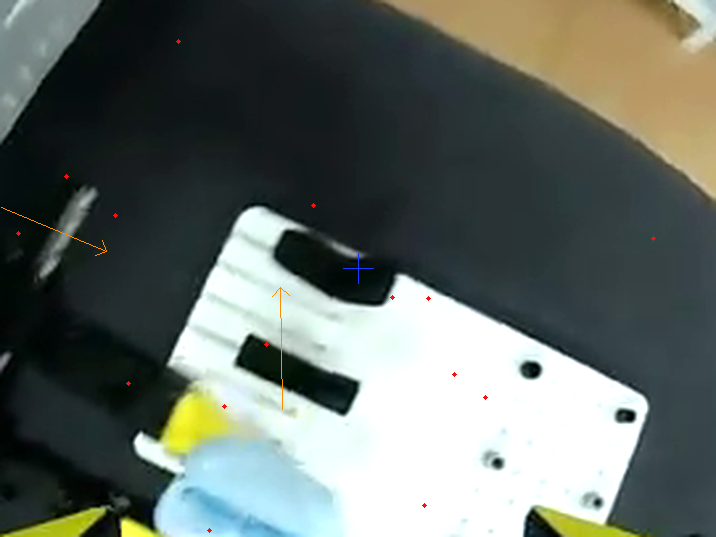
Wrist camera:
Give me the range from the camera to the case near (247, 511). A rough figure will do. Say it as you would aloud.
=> fourteen centimetres
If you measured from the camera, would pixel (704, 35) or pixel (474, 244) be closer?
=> pixel (474, 244)
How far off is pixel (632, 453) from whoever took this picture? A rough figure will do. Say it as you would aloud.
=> thirty-four centimetres
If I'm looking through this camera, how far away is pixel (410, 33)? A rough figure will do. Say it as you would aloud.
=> thirty-eight centimetres
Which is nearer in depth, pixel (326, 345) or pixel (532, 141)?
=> pixel (326, 345)
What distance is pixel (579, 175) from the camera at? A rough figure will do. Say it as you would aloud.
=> thirty-eight centimetres
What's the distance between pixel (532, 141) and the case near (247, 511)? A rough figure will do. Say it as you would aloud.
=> thirty-two centimetres
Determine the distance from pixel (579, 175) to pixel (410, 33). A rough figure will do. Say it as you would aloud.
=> sixteen centimetres
